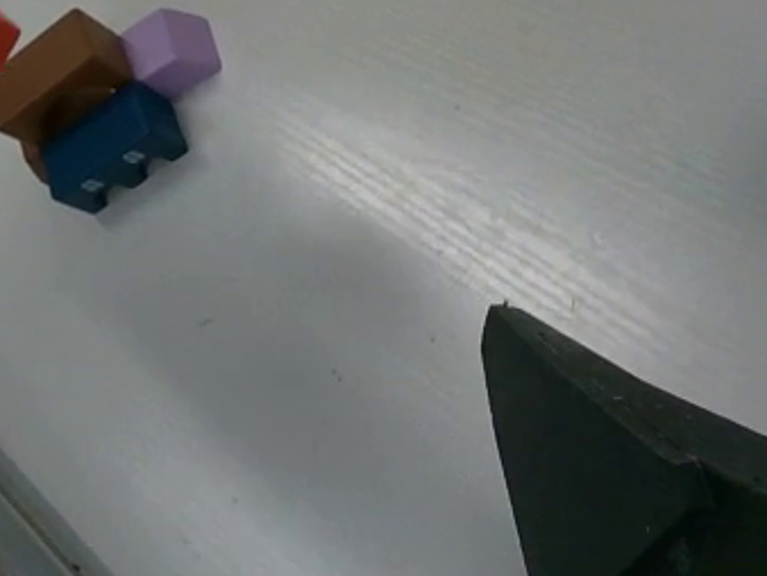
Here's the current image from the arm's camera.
gripper close to the brown block at pixel 66,71: should it move right or left to line up?

left

to avoid bumping into the pale purple block at pixel 173,48, should the gripper go left or right?

right

In the camera view, which horizontal direction from the gripper is the notched blue block at pixel 107,150 in?

left

